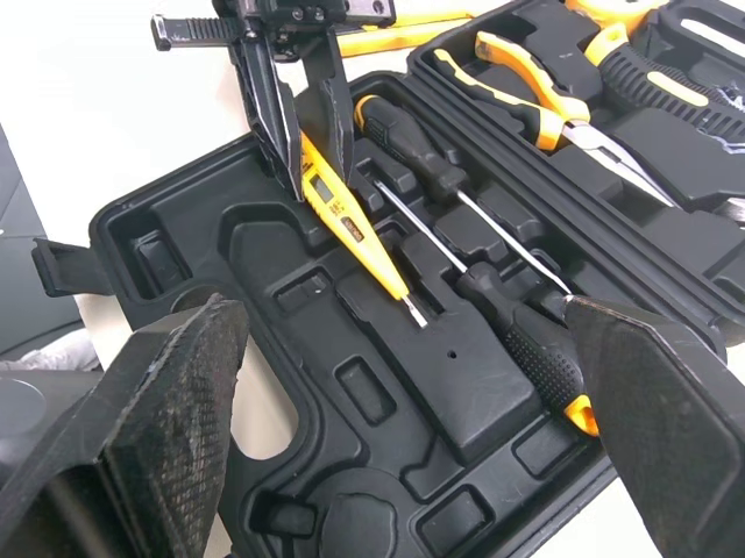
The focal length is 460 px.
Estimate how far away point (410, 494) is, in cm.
16.6
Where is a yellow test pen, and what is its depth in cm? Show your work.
Pixel: (327, 192)
Opposite edges: (344, 244), (370, 224)
Apparent size = √((370 − 344)² + (244 − 224)²) = 33 px
True size ≈ 1.5 cm
Distance from the camera = focal length × true size ÷ apparent size = 460 × 1.5 ÷ 33 = 20.9 cm
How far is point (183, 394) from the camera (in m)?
0.07
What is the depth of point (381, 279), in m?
0.20
